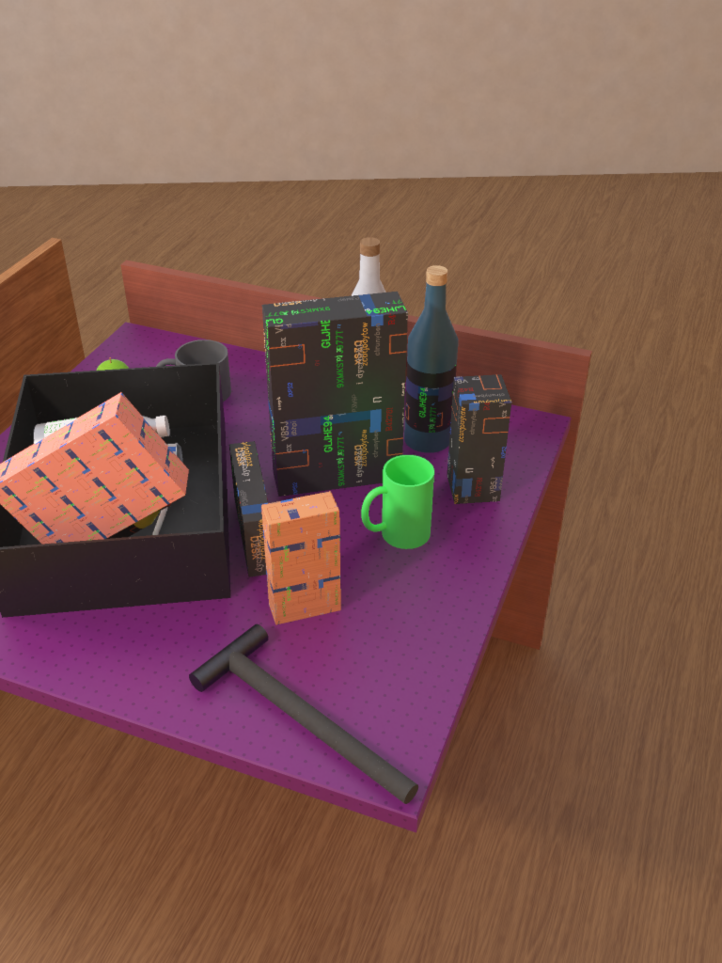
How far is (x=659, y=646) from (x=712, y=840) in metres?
0.44

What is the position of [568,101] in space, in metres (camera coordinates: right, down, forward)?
(0.785, -1.441, 3.823)

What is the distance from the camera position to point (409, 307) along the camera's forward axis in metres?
3.18

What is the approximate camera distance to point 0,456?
5.240 feet

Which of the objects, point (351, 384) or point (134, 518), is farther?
point (351, 384)

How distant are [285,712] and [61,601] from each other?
0.35 meters

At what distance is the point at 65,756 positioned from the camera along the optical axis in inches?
74.11

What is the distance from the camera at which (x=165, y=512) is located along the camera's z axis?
4.864 feet

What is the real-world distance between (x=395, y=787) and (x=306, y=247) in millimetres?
2669

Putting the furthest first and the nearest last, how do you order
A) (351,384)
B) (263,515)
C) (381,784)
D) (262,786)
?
(262,786) → (351,384) → (263,515) → (381,784)

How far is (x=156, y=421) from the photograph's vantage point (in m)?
1.46

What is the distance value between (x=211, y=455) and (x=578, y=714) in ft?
2.96

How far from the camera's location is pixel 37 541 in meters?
1.44

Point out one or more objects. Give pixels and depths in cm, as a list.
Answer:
- hammer (299,710): 118.5 cm

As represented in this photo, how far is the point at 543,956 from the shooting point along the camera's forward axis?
159.5cm

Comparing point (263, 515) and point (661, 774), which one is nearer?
point (263, 515)

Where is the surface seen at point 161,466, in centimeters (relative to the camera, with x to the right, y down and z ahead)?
(-25.3, -1.8, 127.9)

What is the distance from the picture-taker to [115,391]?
159.6 centimetres
